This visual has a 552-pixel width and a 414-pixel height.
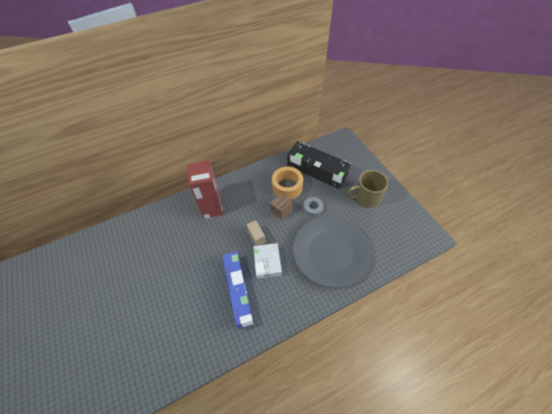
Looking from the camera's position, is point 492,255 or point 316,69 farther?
point 492,255

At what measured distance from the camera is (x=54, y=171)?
1.026m

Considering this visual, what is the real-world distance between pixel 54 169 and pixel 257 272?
767 mm

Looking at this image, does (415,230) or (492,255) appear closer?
(415,230)

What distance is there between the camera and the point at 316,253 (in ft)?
3.030

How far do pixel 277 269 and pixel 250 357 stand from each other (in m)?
0.234

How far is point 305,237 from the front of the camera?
3.100 ft

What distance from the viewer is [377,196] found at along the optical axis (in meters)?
0.956

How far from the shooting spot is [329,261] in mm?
907

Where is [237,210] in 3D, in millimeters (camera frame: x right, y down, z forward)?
(-127, 13, 1018)

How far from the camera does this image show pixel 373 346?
1.648m

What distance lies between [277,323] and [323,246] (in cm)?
26.7

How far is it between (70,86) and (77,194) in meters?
0.435

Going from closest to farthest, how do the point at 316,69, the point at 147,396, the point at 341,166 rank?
the point at 147,396 → the point at 341,166 → the point at 316,69

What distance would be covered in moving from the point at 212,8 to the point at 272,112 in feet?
1.552

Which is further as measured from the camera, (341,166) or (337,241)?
(341,166)

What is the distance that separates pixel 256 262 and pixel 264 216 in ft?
0.578

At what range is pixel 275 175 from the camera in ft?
3.399

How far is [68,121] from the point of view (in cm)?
92.5

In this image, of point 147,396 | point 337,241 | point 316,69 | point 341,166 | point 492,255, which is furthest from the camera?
point 492,255

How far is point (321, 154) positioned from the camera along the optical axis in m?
1.059

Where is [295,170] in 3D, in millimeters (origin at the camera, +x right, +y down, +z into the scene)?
(66, -125, 1047)

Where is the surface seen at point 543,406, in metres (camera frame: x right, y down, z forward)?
(1.298, 0.967, 1.485)
